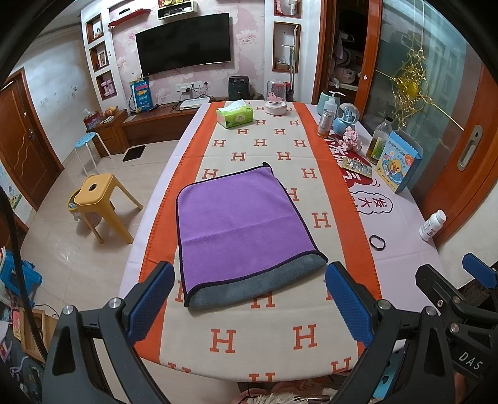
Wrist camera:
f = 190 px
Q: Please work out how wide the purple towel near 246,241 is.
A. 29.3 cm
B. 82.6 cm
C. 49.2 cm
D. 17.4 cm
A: A. 29.3 cm
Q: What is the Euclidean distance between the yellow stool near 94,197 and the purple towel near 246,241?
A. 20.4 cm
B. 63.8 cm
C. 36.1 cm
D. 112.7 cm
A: D. 112.7 cm
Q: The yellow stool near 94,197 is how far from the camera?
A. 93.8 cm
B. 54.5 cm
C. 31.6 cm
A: A. 93.8 cm
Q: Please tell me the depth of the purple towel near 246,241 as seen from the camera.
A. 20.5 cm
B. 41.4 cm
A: B. 41.4 cm
